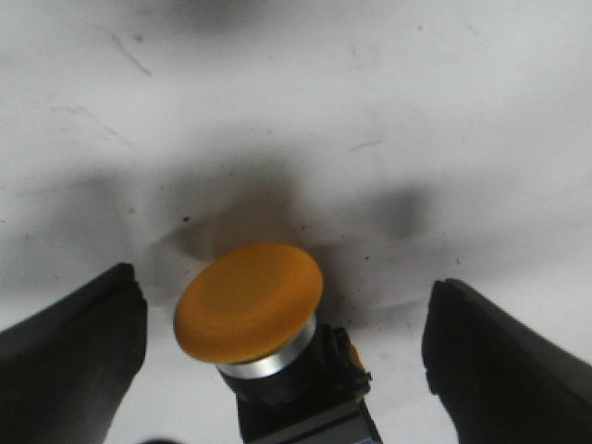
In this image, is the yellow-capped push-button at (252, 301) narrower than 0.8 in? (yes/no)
no

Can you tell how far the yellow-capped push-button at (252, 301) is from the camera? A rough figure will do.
4 in

